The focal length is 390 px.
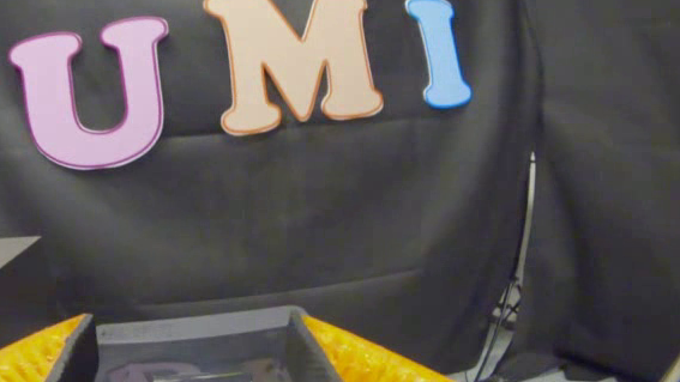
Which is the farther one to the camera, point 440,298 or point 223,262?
point 440,298

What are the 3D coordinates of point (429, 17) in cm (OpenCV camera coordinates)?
(23.7, -43.3, 80.3)

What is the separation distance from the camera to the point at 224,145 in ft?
2.187

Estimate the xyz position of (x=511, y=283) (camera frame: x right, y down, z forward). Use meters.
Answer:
(0.565, 0.322, 1.122)

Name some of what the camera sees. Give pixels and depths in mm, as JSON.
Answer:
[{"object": "black cloth wall", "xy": [263, 200], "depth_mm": 717}]

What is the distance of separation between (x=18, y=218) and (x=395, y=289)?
816 millimetres

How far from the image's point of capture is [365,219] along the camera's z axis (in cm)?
80.8

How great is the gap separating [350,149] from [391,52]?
0.250m

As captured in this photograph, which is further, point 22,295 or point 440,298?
point 440,298

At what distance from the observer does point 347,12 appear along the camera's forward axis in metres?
0.703

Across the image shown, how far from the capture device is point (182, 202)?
666 mm

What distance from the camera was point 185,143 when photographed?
2.101 ft

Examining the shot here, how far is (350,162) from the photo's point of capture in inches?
30.29

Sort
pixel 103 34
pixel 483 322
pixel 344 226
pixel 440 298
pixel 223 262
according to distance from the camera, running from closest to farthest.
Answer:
pixel 103 34
pixel 223 262
pixel 344 226
pixel 440 298
pixel 483 322

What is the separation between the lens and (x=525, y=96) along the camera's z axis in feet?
3.216

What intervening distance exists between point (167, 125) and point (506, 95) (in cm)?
81.6

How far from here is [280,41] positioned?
65.2 centimetres

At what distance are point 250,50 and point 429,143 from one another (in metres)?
0.441
